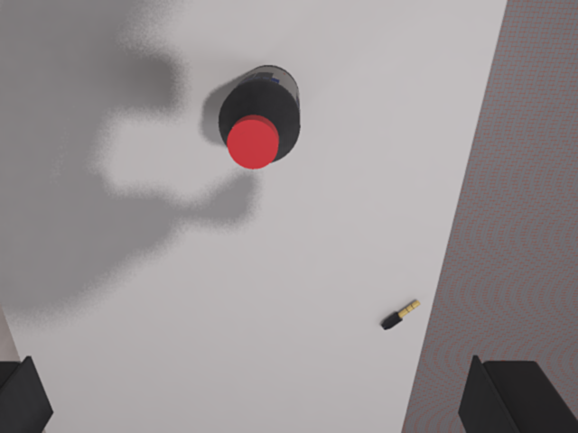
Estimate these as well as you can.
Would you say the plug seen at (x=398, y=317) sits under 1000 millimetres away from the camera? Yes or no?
yes
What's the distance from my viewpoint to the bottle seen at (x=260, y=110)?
It's about 250 millimetres away.
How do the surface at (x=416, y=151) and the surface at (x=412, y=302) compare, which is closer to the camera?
The surface at (x=416, y=151) is nearer.
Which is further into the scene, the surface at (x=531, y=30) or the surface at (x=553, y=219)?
The surface at (x=553, y=219) is the farther one.
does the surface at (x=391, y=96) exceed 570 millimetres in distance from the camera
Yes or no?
no
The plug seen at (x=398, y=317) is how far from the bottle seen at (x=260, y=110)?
About 337 millimetres, straight-line.
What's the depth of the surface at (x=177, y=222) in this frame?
I'd estimate 445 millimetres.
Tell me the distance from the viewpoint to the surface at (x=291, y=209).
436 millimetres or so.
